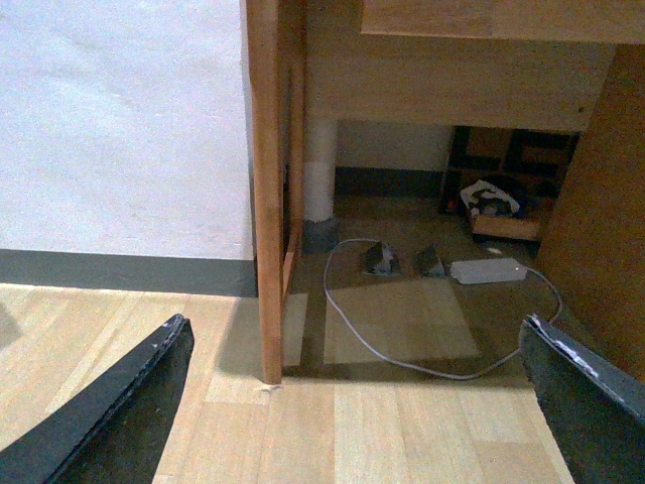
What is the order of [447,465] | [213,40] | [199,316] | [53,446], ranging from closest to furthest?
[53,446] < [447,465] < [213,40] < [199,316]

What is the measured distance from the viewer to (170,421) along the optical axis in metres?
0.090

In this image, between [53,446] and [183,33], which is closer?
[53,446]

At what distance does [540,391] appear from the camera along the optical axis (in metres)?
0.091

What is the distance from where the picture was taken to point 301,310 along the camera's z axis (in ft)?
2.968

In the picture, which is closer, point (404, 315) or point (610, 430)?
point (610, 430)

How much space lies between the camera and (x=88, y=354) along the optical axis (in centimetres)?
79.5

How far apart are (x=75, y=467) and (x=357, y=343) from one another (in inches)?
31.15

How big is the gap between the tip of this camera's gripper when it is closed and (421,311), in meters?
0.843

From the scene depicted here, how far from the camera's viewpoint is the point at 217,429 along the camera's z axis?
653mm

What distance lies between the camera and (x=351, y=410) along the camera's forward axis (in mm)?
689

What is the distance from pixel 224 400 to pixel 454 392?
0.410 metres

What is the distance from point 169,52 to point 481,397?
33.21 inches

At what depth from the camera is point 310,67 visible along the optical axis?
867mm

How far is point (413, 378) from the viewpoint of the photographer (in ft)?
2.465

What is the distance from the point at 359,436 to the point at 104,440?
2.122ft

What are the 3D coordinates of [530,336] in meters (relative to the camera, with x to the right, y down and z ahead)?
(0.050, 0.021, 0.095)

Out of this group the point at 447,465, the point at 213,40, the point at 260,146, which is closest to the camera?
the point at 260,146

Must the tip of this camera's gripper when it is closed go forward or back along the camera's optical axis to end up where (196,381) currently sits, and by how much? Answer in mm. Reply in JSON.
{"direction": "forward", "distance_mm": 633}

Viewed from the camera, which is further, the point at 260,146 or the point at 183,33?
the point at 183,33

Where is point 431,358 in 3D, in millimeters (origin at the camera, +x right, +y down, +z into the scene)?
(217, 218, 793)

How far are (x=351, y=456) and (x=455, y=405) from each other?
0.691 ft

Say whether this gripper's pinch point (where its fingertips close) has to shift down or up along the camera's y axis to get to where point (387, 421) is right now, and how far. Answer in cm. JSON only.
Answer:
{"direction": "down", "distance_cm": 27.0}

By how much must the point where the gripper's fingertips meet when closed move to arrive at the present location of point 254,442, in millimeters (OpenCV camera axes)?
(-116, 286, 532)

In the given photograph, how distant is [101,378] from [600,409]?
9.4 centimetres

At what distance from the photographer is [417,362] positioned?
785 mm

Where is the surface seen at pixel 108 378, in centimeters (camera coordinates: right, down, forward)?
(-4.1, 2.5, 7.6)
